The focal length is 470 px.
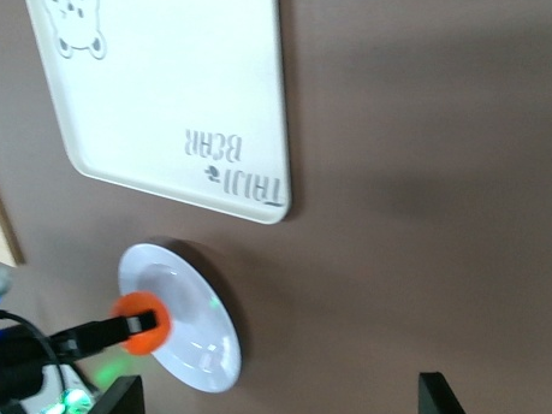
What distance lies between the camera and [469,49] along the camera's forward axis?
0.306 metres

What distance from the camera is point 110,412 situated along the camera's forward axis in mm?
127

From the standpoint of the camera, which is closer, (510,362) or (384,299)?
(510,362)

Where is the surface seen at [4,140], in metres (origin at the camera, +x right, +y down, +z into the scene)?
(-0.456, -0.112, 0.817)

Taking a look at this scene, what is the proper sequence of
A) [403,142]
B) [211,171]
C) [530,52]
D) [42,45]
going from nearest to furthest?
1. [530,52]
2. [403,142]
3. [211,171]
4. [42,45]

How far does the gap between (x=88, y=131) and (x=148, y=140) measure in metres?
0.121

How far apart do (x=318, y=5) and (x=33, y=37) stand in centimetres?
45.4

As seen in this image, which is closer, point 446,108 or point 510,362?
point 446,108

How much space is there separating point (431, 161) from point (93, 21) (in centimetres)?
41.6

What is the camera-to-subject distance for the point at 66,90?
2.058 feet

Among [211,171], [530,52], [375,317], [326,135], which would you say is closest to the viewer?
[530,52]

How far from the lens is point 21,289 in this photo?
1049 mm

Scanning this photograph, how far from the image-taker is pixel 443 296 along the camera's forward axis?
1.274 feet

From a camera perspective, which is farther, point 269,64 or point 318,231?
point 318,231

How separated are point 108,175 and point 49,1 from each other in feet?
0.714

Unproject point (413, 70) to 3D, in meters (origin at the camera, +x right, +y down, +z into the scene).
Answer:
(0.101, -0.100, 0.336)

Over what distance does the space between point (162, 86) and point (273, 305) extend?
270 millimetres

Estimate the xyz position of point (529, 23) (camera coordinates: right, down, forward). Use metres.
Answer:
(0.158, -0.115, 0.278)

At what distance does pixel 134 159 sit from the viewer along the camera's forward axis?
0.592 metres

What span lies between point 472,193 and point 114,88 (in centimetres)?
42.3

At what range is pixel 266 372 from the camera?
0.592 m

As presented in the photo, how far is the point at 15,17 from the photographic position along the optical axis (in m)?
0.650

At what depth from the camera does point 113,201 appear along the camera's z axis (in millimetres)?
668
